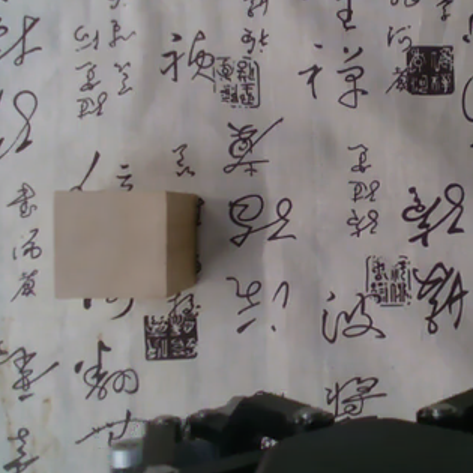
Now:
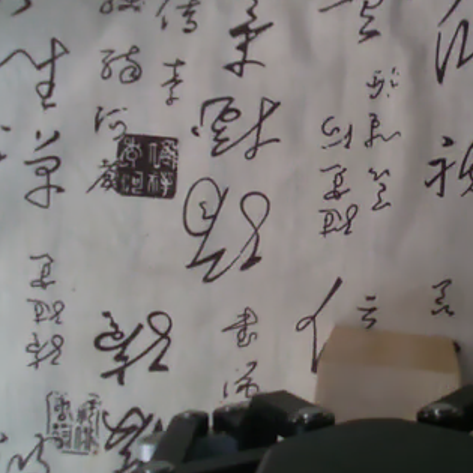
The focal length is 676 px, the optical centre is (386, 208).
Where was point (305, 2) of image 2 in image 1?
out of view
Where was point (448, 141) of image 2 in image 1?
[176, 37]
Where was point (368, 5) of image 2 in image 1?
out of view
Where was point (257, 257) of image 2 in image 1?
[29, 141]
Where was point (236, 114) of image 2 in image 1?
[4, 30]
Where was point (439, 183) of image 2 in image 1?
[172, 71]
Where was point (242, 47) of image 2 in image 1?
out of view
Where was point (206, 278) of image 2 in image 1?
out of view
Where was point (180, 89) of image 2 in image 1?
out of view
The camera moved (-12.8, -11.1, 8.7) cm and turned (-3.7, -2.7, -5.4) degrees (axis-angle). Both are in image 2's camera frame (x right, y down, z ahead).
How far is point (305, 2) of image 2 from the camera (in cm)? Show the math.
Match in image 1: out of view, so can't triangulate
Estimated depth ~ 32.4 cm
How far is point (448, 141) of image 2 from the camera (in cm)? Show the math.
Match in image 1: (176, 37)
Lens distortion: small
With the camera's turn undone = (176, 37) rotated by (3.7, 2.7, 5.4) degrees = (226, -25)
Shift in x = 226 - 448 = -222 px
Pixels from centre = 226 - 386 = -160 px
Depth = (focal length * move right - pixels from centre * move ahead) / shift = (676 * (-12.8) - (-160) * 8.7) / (-222) = (-8652.8 - (-1392)) / (-222) = -7260.8 / (-222) = 32.7 cm
